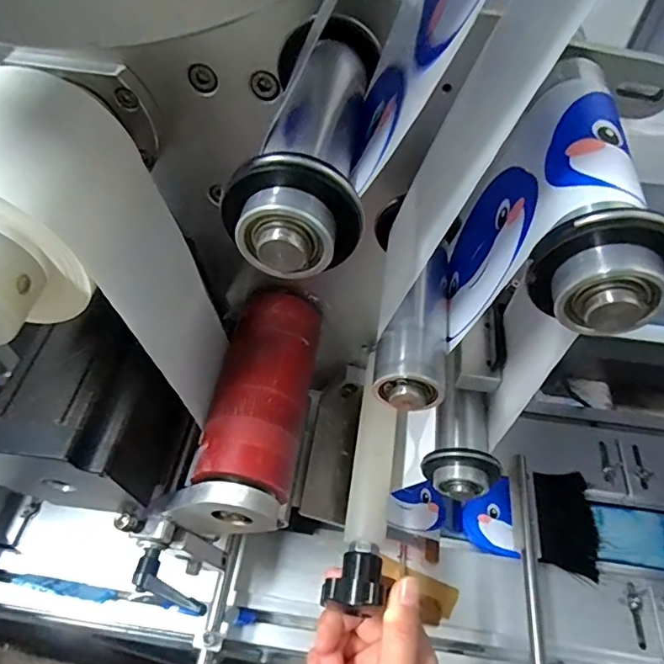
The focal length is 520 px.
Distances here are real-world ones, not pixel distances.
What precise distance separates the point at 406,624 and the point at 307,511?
0.151 m

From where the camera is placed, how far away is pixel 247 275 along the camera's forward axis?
1.221 ft

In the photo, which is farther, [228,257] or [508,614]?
[508,614]

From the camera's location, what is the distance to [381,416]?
0.358 metres

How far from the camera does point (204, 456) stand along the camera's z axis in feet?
0.989

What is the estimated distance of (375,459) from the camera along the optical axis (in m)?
0.352

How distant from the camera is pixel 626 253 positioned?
0.473ft

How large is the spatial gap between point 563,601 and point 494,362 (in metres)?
0.267

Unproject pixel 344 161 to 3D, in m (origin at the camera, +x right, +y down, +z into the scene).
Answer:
(0.004, -0.058, 0.177)

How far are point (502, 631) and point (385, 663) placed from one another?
0.184 meters

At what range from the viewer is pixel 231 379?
33.2cm

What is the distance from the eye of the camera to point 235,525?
0.312 metres

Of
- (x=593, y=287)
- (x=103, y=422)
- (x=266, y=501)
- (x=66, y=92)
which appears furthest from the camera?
(x=266, y=501)

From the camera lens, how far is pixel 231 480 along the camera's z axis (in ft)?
0.959

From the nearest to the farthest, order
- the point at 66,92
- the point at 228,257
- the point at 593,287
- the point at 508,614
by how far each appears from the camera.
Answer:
1. the point at 593,287
2. the point at 66,92
3. the point at 228,257
4. the point at 508,614

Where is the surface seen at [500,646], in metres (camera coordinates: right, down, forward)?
(0.132, 0.248, 0.412)

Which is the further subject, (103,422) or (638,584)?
(638,584)

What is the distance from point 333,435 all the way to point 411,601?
179 mm

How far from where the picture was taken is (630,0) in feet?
2.296

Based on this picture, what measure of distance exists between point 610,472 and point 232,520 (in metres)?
0.372

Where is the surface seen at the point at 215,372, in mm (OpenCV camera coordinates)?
(-74, 26, 331)

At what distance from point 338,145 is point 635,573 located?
0.454 m

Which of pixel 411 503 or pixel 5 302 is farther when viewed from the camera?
pixel 411 503
